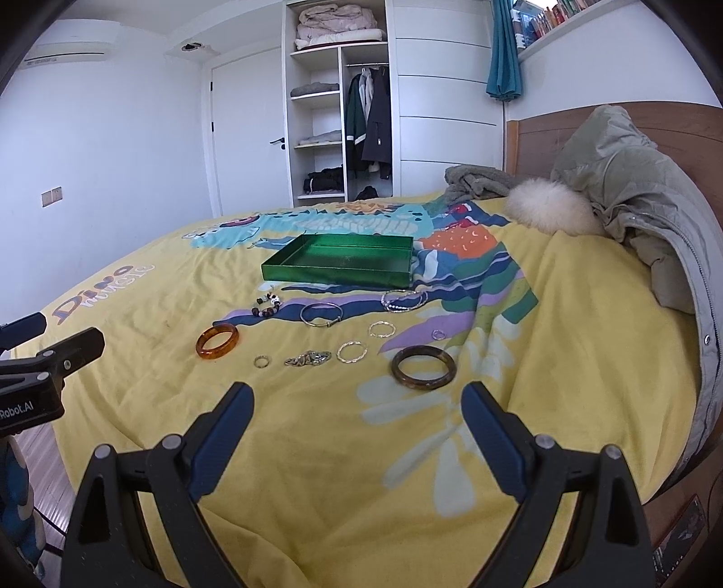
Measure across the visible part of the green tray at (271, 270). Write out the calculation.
Real span ~ 32.0 cm
Opposite edges: (268, 258), (411, 263)
Apparent span = sqrt((411 - 268)**2 + (263 - 258)**2) = 143 px
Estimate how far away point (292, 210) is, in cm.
127.0
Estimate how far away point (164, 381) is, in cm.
31.2
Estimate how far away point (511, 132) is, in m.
1.144
